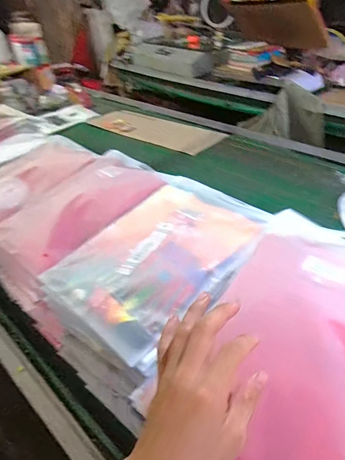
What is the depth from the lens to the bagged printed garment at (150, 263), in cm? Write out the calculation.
Opposite edges: (217, 197), (80, 335)
Actual size parallel to the image plane ≈ 29.9 cm
Size in pixels = √((217 - 80)² + (335 - 197)²) = 194 px
Focal length ≈ 340 px
Distance = focal length × actual size / size in pixels = 340 × 29.9 / 194 = 52.4 cm
